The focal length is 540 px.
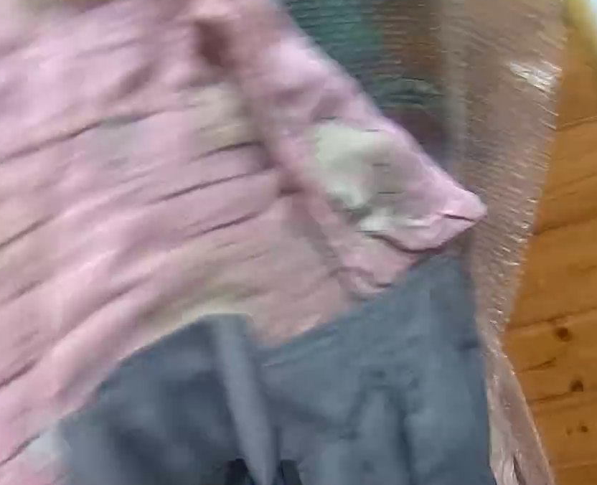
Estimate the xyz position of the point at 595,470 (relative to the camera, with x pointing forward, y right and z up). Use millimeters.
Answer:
(514, 355, -247)

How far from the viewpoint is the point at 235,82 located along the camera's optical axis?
273 millimetres

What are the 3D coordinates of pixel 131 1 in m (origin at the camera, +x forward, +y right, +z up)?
(0.235, -0.078, 0.122)

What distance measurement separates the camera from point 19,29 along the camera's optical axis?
179 millimetres

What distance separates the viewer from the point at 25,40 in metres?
0.181

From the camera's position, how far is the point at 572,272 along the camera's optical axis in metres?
0.465

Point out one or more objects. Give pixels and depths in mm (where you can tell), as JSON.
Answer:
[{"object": "clear plastic sheet", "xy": [508, 115]}, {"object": "grey-blue garment", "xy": [329, 394]}, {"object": "wooden plank panel", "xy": [595, 366], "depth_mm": 481}]

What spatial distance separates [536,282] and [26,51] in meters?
0.463

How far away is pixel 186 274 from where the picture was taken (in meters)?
0.210

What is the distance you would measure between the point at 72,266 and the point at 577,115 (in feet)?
1.397

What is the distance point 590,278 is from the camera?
0.458 metres

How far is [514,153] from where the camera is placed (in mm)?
426

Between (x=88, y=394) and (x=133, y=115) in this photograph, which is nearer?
(x=88, y=394)

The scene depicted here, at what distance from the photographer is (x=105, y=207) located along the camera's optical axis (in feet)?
0.620

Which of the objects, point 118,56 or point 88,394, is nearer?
point 88,394

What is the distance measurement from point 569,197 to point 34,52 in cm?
43.5

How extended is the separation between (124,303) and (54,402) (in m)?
0.047

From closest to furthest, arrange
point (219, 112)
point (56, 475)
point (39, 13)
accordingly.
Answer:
point (56, 475)
point (39, 13)
point (219, 112)
